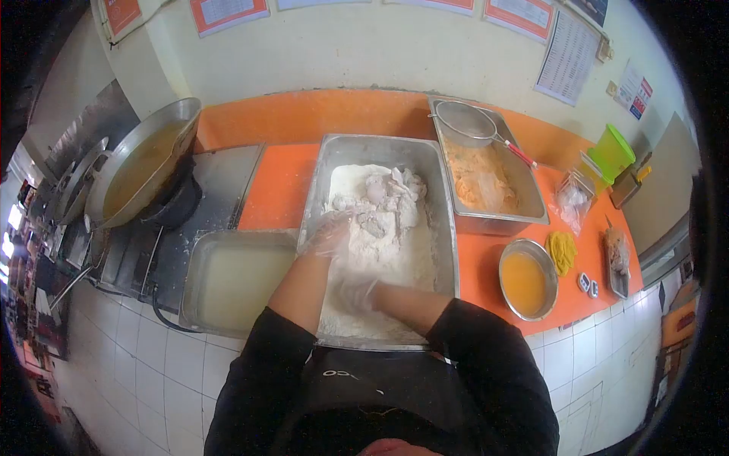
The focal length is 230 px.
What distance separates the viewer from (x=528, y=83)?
0.60m

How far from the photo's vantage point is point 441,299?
35.3cm

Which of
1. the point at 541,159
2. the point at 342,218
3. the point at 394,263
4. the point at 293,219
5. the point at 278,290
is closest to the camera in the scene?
the point at 278,290

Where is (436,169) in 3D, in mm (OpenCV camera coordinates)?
(227, -150, 570)

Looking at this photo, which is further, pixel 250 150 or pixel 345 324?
pixel 250 150

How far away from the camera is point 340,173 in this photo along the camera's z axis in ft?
2.28

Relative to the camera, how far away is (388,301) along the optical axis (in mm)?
377

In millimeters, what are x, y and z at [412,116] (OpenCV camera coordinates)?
(259, -456, 868)

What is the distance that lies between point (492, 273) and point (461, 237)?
0.16 metres

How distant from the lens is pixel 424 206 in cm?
64.3

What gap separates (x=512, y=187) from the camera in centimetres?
65.7

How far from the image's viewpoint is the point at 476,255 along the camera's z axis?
0.61 meters

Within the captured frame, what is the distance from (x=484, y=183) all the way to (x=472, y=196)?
0.06m

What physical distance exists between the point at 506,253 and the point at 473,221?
130 mm

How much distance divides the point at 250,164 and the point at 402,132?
0.64 m

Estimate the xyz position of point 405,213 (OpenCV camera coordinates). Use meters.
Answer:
(0.147, -0.035, 0.608)

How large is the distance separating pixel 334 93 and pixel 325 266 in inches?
27.61

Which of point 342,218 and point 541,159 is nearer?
point 342,218

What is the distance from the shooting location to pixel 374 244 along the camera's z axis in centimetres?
59.7

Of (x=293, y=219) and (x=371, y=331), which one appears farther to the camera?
(x=293, y=219)

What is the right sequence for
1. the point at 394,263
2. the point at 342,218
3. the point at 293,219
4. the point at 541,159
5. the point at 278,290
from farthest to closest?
the point at 541,159, the point at 293,219, the point at 394,263, the point at 342,218, the point at 278,290

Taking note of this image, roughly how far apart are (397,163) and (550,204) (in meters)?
0.63

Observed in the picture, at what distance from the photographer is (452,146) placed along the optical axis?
2.538 feet
